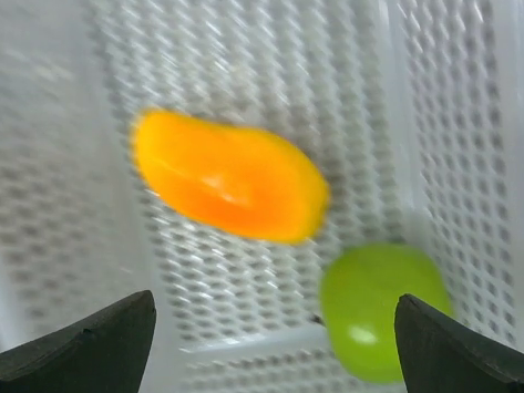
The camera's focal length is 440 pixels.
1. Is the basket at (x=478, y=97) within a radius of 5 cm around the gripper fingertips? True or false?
False
